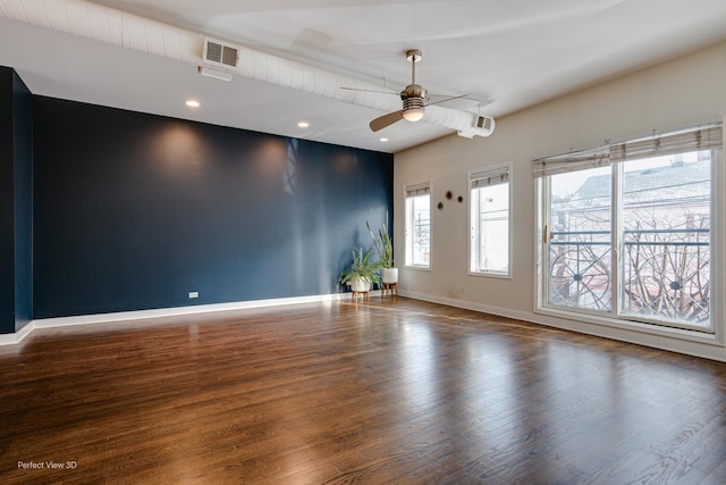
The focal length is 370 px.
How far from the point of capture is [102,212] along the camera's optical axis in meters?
5.30

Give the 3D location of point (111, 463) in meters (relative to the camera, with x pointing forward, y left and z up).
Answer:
(1.93, 1.29, -1.14)

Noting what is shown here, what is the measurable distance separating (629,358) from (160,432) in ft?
13.3

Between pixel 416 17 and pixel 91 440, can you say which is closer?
pixel 91 440

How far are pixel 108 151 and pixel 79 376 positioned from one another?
3437mm

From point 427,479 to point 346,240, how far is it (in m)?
5.76

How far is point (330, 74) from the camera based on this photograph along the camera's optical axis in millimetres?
3850

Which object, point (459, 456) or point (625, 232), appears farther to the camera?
point (625, 232)

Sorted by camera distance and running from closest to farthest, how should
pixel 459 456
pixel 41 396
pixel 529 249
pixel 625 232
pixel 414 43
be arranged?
1. pixel 459 456
2. pixel 41 396
3. pixel 414 43
4. pixel 625 232
5. pixel 529 249

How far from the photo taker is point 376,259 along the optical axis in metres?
7.77

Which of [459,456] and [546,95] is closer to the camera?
[459,456]

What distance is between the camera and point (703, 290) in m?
3.79

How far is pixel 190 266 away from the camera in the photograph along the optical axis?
587 centimetres

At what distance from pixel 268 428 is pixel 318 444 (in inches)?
14.7

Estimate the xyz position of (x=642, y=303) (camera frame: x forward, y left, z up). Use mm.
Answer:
(4262, -3180, -697)

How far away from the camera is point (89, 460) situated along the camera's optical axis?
1952 mm

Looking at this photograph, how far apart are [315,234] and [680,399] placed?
5.54 meters

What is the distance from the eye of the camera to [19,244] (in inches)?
171

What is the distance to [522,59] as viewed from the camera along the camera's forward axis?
3902mm

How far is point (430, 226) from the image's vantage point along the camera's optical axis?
7113 millimetres

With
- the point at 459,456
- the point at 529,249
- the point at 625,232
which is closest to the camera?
the point at 459,456

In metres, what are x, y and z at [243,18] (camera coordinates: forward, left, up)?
(3.21, 1.03, 1.91)

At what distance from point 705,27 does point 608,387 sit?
323 centimetres
